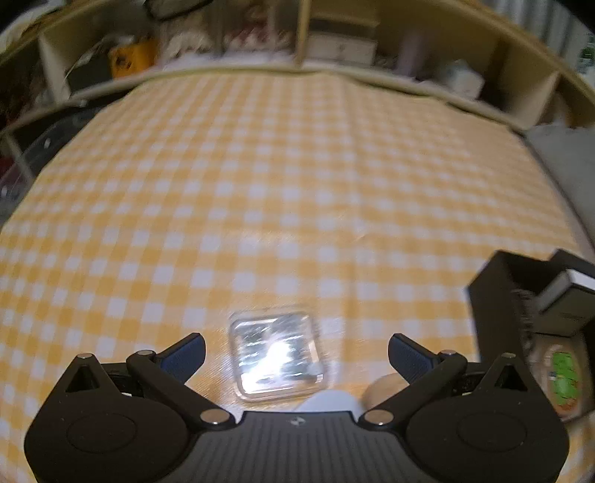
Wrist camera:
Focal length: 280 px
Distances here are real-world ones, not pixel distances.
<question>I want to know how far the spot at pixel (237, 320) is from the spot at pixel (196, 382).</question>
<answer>A string stretched from the spot at pixel (237, 320) to the spot at pixel (196, 382) would measure 0.061 m.</answer>
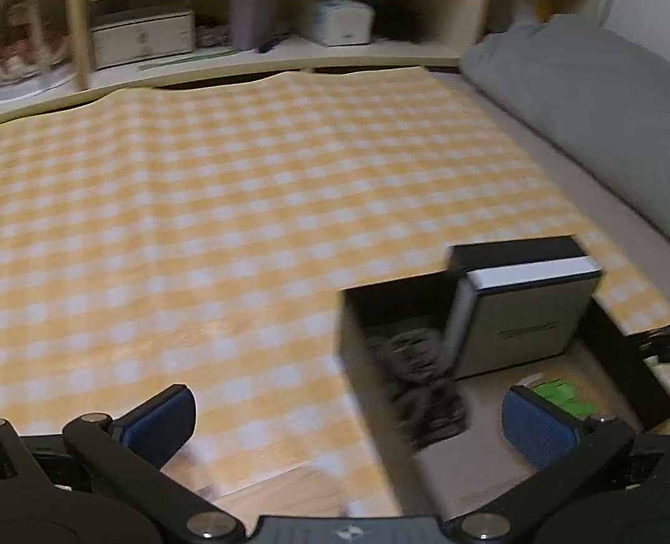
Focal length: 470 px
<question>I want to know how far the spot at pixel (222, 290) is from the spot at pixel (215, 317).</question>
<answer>A string stretched from the spot at pixel (222, 290) to the spot at pixel (215, 317) would measure 0.030 m.</answer>
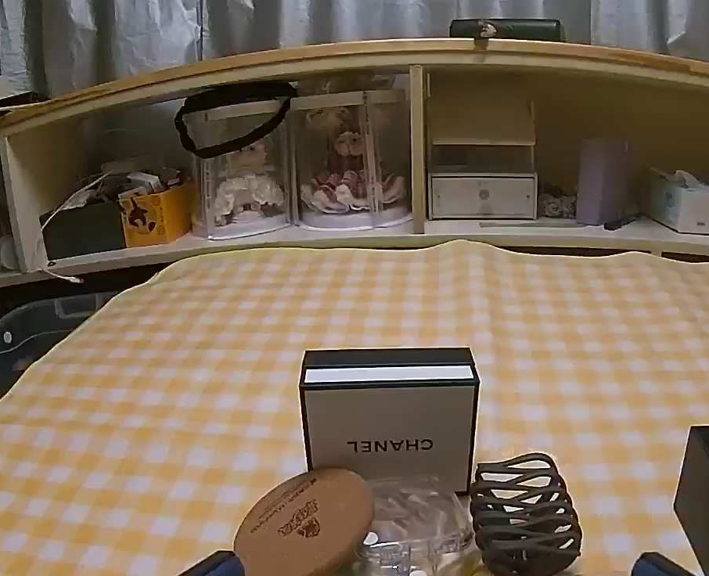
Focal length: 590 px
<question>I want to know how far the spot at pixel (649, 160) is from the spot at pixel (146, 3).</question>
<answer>A string stretched from the spot at pixel (649, 160) to the spot at pixel (146, 3) would measure 1.012 m.</answer>
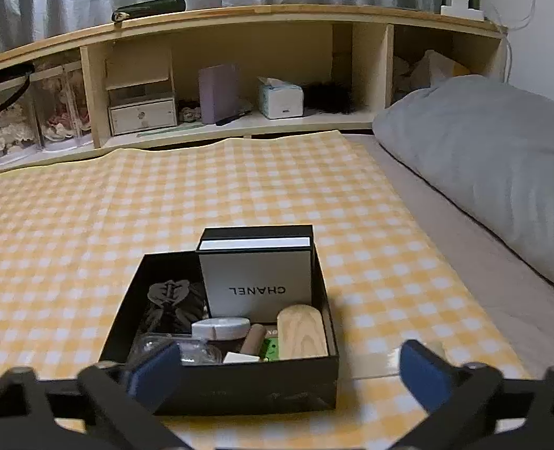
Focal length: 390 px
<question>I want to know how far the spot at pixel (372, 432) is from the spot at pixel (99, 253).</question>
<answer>A string stretched from the spot at pixel (372, 432) to the spot at pixel (99, 253) would measure 0.444 m.</answer>
